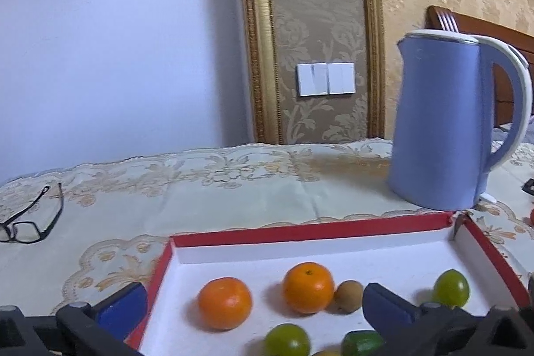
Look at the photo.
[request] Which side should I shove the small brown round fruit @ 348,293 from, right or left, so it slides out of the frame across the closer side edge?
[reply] Left.
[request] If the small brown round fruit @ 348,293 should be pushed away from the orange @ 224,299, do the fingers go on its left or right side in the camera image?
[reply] Left.
